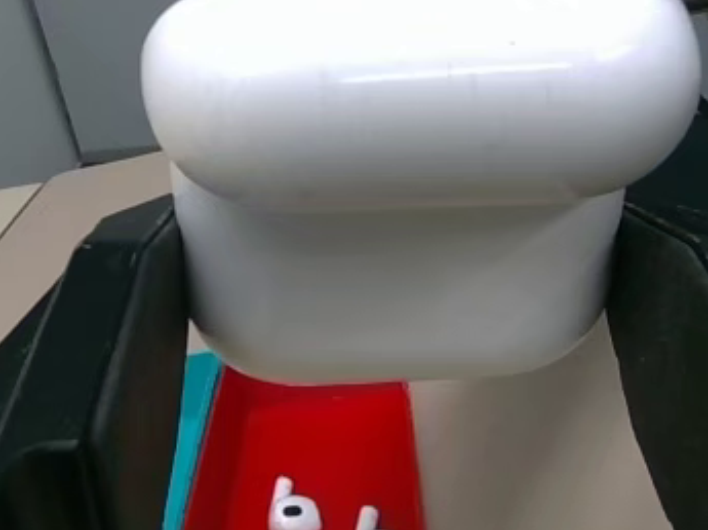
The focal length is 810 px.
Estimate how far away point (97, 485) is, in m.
0.062
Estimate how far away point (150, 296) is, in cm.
7.8
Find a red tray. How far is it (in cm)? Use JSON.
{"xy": [341, 438], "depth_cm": 30.4}
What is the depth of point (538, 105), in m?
0.071
